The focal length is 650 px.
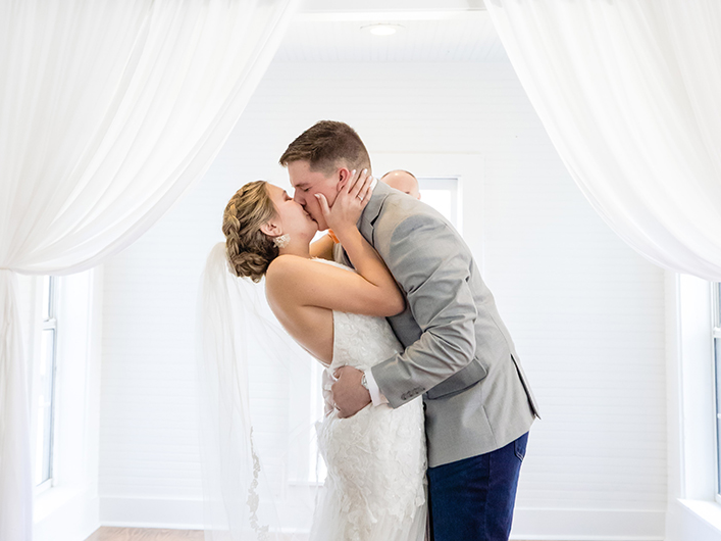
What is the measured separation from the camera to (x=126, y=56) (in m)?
2.57

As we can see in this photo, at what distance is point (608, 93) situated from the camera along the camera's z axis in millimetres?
2528

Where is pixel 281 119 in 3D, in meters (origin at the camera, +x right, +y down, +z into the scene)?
(-0.48, -0.92, 3.99)

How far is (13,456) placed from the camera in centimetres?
250

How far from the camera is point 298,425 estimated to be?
7.21 feet

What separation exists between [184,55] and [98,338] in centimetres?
204

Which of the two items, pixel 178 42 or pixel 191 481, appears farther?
pixel 191 481

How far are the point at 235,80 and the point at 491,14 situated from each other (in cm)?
103

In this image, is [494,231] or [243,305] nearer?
[243,305]

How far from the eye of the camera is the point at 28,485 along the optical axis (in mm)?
2551

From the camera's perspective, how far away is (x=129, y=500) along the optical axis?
12.8 ft

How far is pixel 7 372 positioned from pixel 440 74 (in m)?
2.86

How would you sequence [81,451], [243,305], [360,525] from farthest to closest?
[81,451] → [243,305] → [360,525]

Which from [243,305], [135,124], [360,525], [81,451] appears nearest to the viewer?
[360,525]

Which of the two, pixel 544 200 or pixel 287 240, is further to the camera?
pixel 544 200

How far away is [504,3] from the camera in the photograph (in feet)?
8.35

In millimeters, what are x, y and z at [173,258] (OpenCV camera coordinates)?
(-1139, -72, 3968)

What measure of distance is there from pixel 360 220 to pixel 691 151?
4.67ft

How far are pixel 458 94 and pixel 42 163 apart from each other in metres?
2.44

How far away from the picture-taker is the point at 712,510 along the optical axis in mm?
3432

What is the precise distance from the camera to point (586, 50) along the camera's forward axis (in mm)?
2536

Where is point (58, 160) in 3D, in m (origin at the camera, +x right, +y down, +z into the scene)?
(-1.18, -0.43, 2.53)

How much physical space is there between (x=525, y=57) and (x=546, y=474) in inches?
97.2
